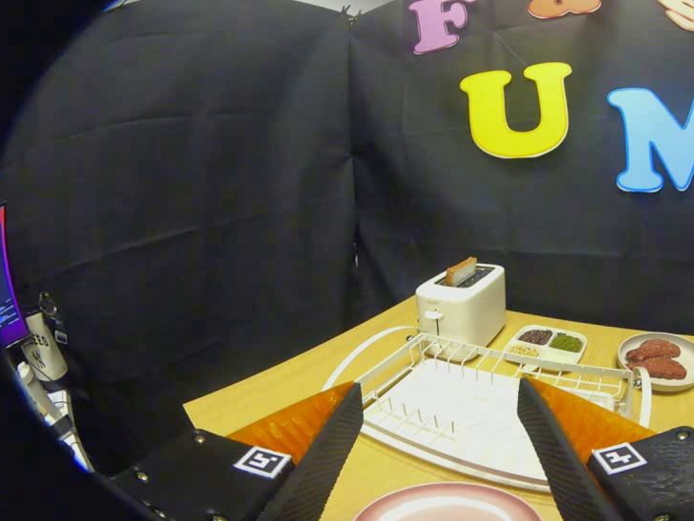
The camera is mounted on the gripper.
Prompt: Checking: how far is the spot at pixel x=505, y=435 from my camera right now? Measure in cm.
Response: 33.0 cm

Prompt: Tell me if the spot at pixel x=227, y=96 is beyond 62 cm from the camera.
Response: yep

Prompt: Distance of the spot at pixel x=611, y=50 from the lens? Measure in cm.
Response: 38.5 cm

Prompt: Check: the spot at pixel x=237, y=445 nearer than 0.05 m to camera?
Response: nope

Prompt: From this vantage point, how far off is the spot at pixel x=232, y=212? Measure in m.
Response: 0.912 m

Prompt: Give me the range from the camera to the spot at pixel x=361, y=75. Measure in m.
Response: 1.018 m

